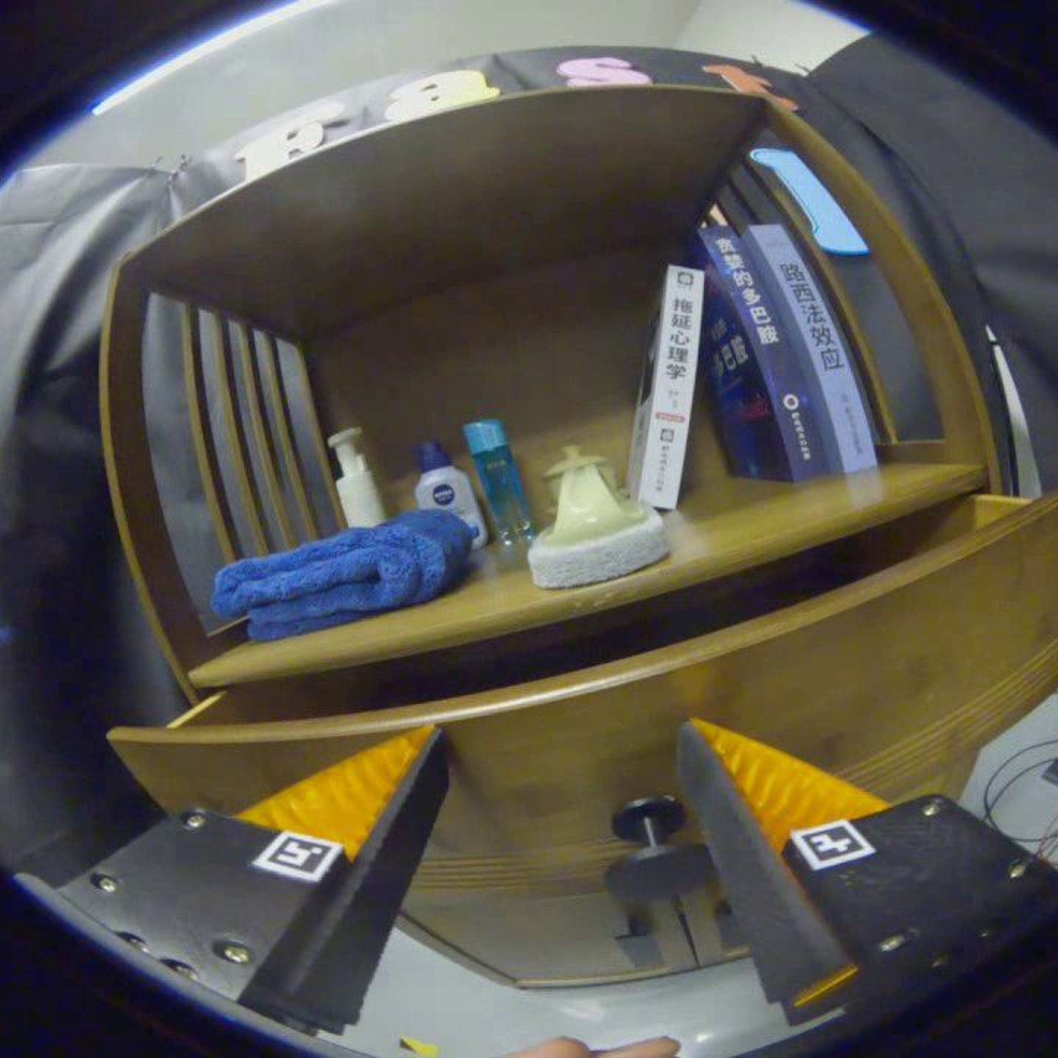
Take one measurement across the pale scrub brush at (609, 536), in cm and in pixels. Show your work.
Real size ≈ 6.0 cm
Endpoints: (554, 518), (667, 555)
Apparent size = √((667 - 554)² + (555 - 518)²) = 119 px
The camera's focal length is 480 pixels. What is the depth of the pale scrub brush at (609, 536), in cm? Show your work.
Depth = focal length · real size / apparent size = 480 · 6.0 / 119 = 24.2 cm
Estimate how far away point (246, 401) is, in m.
0.41
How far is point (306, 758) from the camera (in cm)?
15.0
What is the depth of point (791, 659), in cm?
14.0
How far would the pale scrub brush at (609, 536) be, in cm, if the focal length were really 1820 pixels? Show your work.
Depth = focal length · real size / apparent size = 1820 · 6.0 / 119 = 91.8 cm
